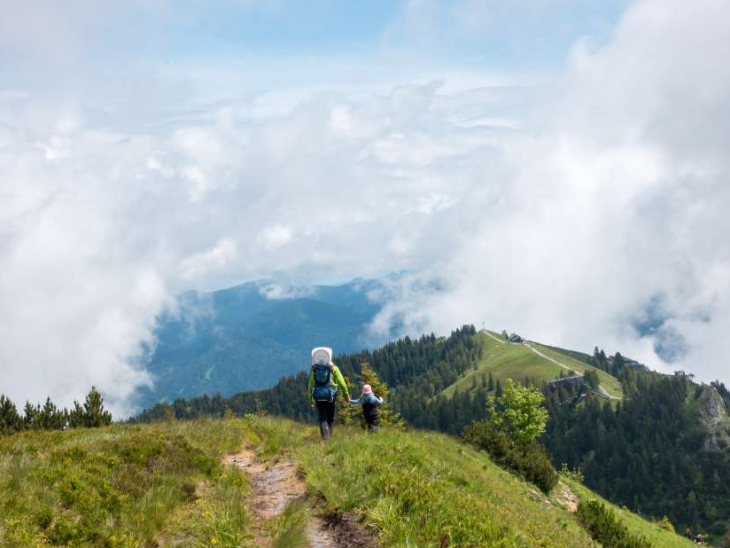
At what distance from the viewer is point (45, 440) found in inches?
646

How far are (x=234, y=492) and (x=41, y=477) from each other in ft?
13.5

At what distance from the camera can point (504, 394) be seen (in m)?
55.1

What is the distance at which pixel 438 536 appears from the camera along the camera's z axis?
9.63m

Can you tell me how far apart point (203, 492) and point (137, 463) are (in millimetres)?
1907

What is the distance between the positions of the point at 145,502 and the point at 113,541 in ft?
6.22

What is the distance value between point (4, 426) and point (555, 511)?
97.4 ft

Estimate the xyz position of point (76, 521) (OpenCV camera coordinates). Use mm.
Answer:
(-5324, 4622, 10132)

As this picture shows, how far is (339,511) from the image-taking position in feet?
37.9

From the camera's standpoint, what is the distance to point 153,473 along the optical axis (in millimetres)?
13629

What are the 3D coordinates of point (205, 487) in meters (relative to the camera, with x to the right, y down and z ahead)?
(-4.16, 5.62, 14.17)

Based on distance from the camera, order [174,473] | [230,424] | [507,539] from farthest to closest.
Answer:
1. [230,424]
2. [174,473]
3. [507,539]

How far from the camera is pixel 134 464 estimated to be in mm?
13851

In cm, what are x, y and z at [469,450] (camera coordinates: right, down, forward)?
(544, 923, 2757)

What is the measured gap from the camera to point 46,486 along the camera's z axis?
1088cm

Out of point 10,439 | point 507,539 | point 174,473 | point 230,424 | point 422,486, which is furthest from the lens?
point 230,424

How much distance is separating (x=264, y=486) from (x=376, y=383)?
4101 centimetres

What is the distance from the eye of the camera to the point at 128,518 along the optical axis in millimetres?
10893

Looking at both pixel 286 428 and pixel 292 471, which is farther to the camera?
pixel 286 428

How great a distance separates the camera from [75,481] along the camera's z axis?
37.3 ft

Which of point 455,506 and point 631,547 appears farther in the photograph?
point 631,547

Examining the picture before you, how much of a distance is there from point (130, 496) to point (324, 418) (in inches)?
339

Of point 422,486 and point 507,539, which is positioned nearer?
point 507,539
